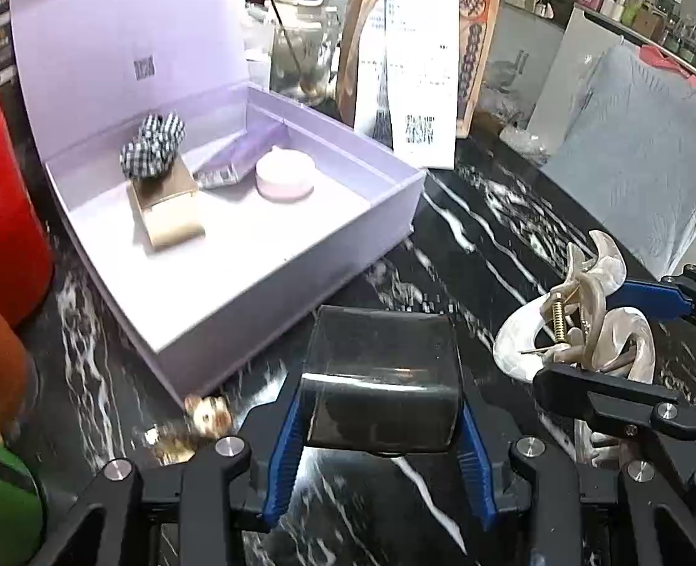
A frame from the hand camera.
**what is distance of the surface at [77, 143] to the camera
Report lengths in m. Return JSON.**
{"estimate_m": 0.243}

**For this photo, is the surface at [475, 397] or the surface at [676, 180] closer to the camera? Return JSON.**
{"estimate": "surface at [475, 397]"}

**How far does the surface at [403, 125] lie from the point of view of this shot? Report lengths in m. Return JSON.**
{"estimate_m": 0.357}

**How far does the camera sit from the surface at [94, 325]? Report lengths in m. Return JSON.**
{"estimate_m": 0.213}

**Depth of the surface at [241, 440] from the viewer? Report lengths in m. Return JSON.**
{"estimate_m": 0.080}

